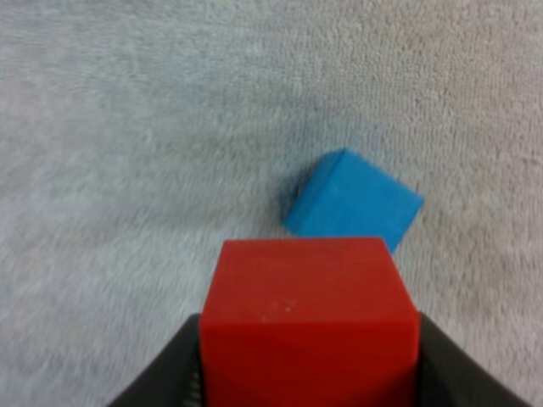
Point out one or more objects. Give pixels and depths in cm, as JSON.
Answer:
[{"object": "red cube", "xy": [310, 318], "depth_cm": 9.1}, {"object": "blue cube", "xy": [352, 199], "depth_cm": 20.4}]

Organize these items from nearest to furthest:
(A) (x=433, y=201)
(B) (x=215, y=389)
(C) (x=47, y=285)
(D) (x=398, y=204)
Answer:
1. (B) (x=215, y=389)
2. (D) (x=398, y=204)
3. (C) (x=47, y=285)
4. (A) (x=433, y=201)

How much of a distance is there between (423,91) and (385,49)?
0.087 feet

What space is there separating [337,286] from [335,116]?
0.15m

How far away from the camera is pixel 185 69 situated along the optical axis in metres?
0.23

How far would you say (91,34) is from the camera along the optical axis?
0.727 feet

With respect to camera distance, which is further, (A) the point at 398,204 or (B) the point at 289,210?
(B) the point at 289,210

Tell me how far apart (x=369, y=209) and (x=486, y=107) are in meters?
0.09

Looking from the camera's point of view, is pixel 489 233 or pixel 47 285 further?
pixel 489 233

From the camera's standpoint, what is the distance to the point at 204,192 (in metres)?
0.23

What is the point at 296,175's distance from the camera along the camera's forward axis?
23.8 cm

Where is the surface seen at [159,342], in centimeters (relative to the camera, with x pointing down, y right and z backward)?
(6.0, -5.4, -23.6)

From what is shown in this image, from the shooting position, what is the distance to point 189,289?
23.6cm

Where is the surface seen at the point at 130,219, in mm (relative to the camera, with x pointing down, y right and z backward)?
(3, -65, -230)

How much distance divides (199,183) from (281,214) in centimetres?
4.0

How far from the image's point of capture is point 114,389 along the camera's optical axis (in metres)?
0.24

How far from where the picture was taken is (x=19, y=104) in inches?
8.65

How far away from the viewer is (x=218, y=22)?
22.9cm
